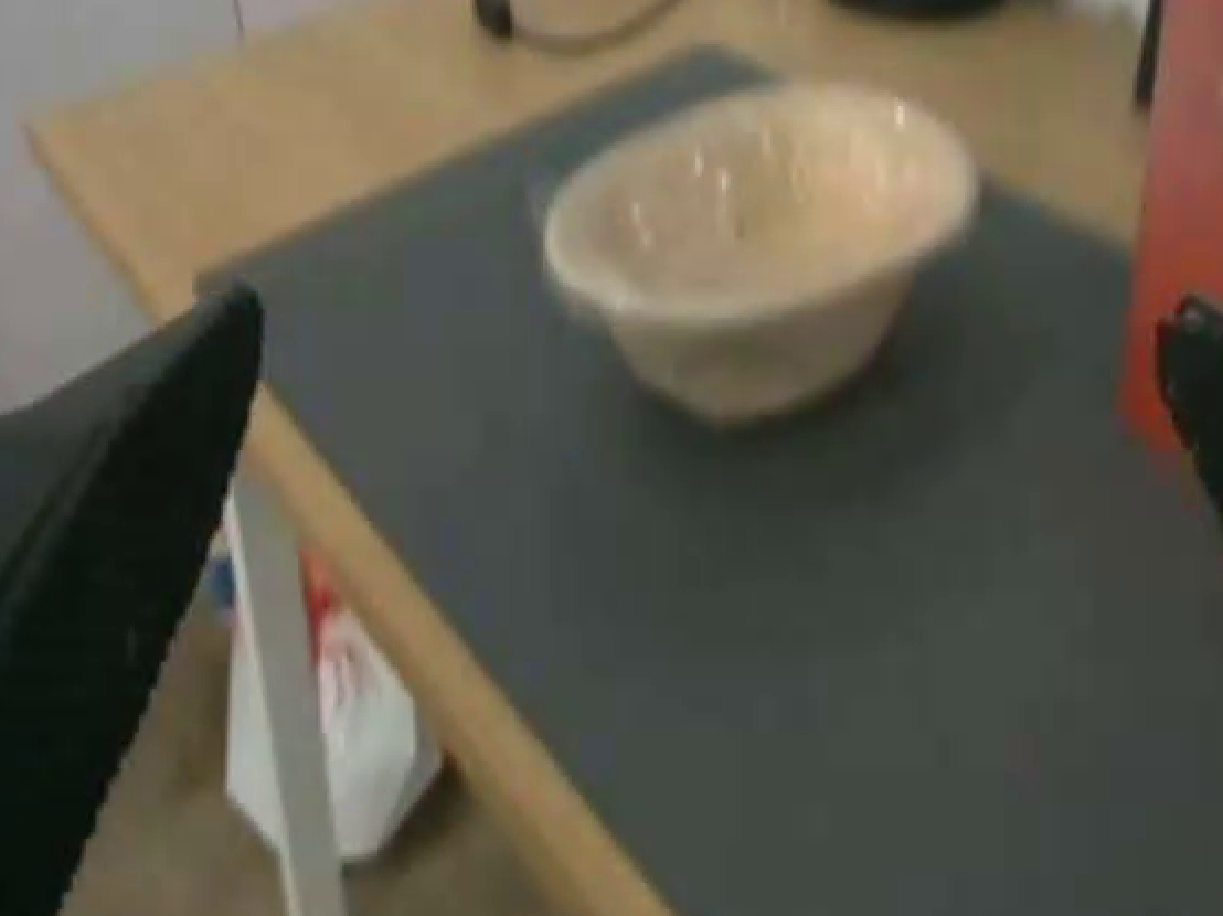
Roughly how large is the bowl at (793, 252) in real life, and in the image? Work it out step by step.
True size ≈ 14.1 cm
Opposite edges: (663, 118), (882, 344)
Size in the image = √((882 - 663)² + (344 - 118)²) = 315 px
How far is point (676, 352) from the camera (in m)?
0.446
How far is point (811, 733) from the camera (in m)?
0.366
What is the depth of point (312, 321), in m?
0.550
